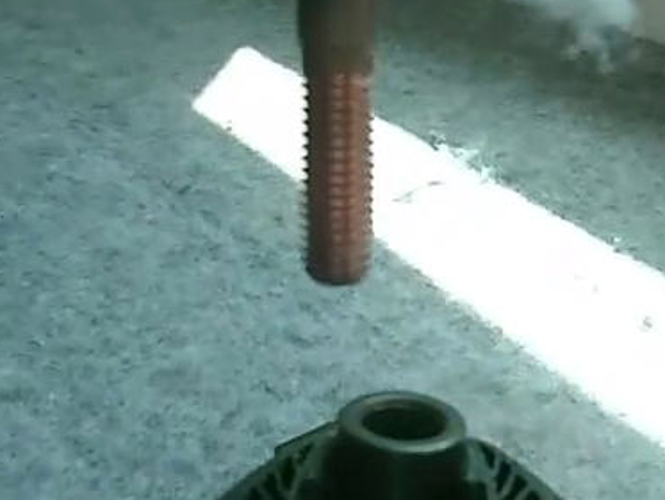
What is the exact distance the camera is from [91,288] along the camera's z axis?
1.029 ft

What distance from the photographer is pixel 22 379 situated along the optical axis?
0.916 feet

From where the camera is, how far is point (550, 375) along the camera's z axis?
268mm

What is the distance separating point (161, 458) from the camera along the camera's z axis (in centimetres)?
25.1

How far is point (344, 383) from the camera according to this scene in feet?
0.89

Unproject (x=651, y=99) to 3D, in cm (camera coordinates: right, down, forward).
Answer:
(16.9, -8.1, 41.7)

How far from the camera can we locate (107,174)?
373mm

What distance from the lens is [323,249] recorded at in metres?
0.10

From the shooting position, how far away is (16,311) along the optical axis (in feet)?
1.00

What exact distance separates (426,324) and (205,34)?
265mm

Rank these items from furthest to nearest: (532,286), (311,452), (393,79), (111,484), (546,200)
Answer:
(393,79) > (546,200) > (532,286) > (111,484) > (311,452)

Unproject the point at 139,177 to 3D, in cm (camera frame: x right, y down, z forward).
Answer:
(-8.3, -3.1, 37.0)

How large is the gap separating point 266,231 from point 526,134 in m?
0.14

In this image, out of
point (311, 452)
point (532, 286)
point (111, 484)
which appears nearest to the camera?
point (311, 452)

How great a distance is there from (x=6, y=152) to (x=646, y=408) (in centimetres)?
29.8

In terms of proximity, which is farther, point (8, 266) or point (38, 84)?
point (38, 84)

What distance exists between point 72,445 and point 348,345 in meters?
0.09

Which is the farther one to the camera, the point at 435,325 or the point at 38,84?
the point at 38,84

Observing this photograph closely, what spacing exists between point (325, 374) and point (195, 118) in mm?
183

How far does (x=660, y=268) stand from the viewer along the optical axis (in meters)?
0.31

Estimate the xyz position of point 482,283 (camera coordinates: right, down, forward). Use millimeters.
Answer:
(58, 13, 308)

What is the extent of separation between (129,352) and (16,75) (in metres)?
0.22

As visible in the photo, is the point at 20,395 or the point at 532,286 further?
the point at 532,286
